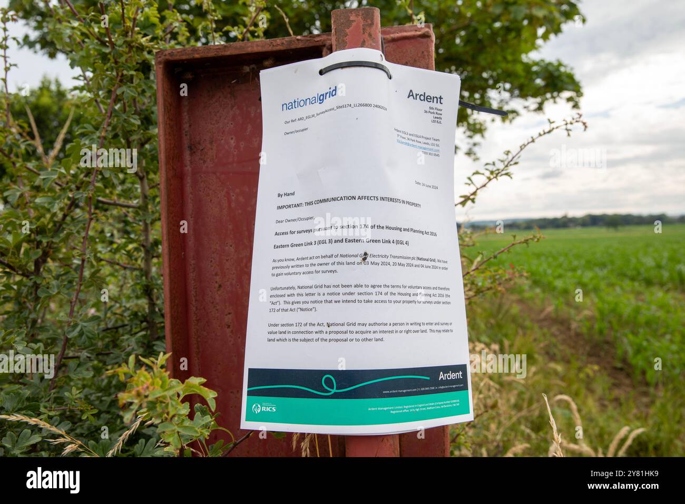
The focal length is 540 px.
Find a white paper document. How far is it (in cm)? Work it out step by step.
Position in the image: (356, 254)
Opposite edges: (353, 433), (359, 48)
Size in the image = sqrt((359 - 353)^2 + (433 - 48)^2) = 385 px
Physical size: about 29.3 cm
Distance = focal length * physical size / size in the image = 540 * 29.3 / 385 = 41.1 cm
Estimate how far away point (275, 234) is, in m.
0.426
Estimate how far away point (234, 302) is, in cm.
49.7
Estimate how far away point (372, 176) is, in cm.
40.6
